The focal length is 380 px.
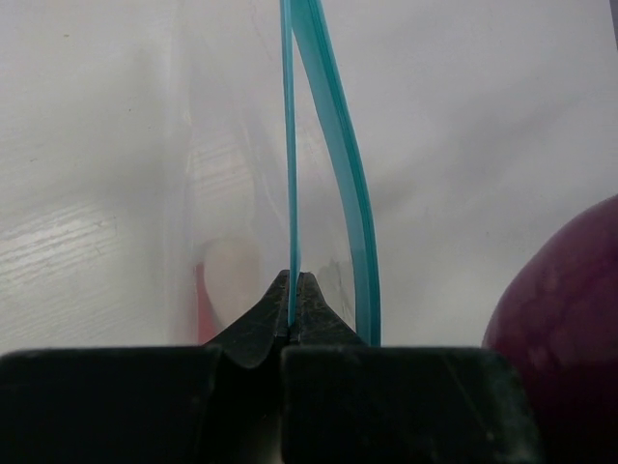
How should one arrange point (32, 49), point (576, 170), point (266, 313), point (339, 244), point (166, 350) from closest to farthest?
1. point (166, 350)
2. point (266, 313)
3. point (32, 49)
4. point (339, 244)
5. point (576, 170)

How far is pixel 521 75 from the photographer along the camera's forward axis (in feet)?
1.232

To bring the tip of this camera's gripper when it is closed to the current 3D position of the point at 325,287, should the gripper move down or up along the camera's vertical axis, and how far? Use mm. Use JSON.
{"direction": "down", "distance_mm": 23}

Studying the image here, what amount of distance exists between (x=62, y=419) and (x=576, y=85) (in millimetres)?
531

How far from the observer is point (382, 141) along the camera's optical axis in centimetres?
30.9

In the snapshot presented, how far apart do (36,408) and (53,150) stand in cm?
23.1

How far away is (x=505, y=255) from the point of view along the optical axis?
1.249 ft

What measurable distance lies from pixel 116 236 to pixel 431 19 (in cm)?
30.5

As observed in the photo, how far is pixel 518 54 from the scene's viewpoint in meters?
0.372

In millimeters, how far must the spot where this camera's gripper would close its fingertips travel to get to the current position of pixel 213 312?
130

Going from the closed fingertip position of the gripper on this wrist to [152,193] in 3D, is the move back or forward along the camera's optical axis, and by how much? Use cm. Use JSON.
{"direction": "forward", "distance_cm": 8.9}

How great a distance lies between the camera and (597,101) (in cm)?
43.4

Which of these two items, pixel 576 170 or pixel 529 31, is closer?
pixel 529 31

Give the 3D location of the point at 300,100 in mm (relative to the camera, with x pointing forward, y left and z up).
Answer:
(276, 8, 100)

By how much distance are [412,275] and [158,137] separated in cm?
22.8

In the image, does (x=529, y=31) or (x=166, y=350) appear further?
(x=529, y=31)

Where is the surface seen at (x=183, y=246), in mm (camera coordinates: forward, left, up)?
(248, 84, -6)

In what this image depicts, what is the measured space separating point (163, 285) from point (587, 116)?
48.2 centimetres

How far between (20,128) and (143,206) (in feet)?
0.246

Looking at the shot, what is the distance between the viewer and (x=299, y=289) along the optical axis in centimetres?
11.9

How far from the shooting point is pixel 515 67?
0.371 m

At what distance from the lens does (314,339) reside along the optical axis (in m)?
0.081

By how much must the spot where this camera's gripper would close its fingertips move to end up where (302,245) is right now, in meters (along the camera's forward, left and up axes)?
(0.134, 0.001, 0.011)

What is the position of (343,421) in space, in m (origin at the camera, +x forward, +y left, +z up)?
(0.030, -0.003, -0.015)

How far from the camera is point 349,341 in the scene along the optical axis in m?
0.080

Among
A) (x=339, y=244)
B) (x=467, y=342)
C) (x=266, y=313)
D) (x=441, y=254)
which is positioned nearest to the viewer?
(x=266, y=313)
